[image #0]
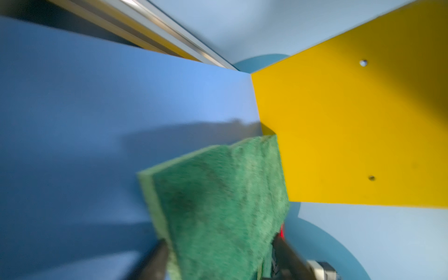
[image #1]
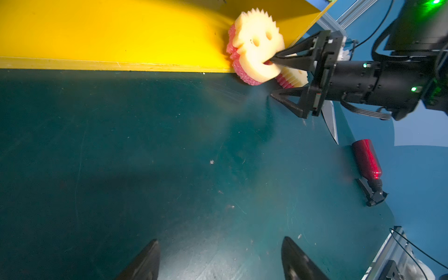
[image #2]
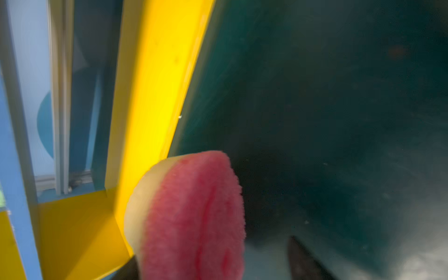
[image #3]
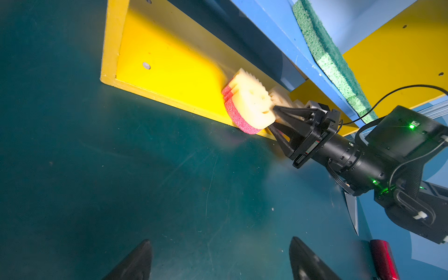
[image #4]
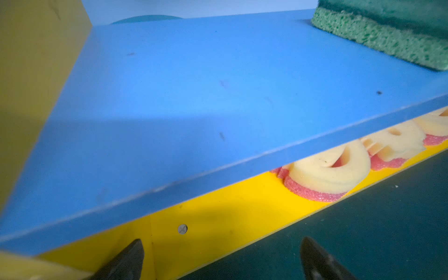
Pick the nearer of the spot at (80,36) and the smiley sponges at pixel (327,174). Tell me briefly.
Going with the spot at (80,36).

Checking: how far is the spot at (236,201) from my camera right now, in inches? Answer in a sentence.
It's roughly 7.3 inches from the lens.

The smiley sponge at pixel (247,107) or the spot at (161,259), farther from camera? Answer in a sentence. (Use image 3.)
It's the smiley sponge at pixel (247,107).

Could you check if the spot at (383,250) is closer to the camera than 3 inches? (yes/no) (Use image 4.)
No.

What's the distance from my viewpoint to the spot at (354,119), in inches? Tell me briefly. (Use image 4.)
2.8 inches from the camera.

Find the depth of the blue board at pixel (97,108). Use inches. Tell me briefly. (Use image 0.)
Somewhere near 3.0 inches.

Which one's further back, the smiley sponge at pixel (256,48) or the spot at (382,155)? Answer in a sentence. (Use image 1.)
It's the spot at (382,155).

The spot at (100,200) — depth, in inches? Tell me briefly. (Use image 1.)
About 5.4 inches.

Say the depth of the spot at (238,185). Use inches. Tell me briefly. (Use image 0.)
Maybe 5.5 inches.

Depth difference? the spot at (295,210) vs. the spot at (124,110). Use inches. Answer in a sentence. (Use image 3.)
That's about 5.8 inches.

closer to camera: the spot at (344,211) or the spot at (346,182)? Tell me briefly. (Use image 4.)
Closer: the spot at (346,182)

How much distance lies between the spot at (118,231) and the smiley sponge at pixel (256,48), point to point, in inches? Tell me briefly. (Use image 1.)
~11.6 inches

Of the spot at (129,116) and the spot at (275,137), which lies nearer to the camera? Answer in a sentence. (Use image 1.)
The spot at (129,116) is closer.

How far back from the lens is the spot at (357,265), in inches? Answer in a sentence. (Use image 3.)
It's 16.6 inches away.

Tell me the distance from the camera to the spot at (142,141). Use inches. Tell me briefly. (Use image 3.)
6.8 inches or so.

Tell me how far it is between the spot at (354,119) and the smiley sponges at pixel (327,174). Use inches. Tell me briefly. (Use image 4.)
~4.3 inches

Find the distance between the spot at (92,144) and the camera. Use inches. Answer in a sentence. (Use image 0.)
I'd say 2.9 inches.

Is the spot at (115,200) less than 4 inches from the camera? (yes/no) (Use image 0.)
Yes.

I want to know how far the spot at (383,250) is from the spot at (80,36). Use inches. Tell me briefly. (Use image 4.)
Roughly 13.1 inches.

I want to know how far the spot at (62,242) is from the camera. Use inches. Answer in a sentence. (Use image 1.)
The camera is 4.7 inches from the spot at (62,242).

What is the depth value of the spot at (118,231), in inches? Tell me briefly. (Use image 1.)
Maybe 5.4 inches.

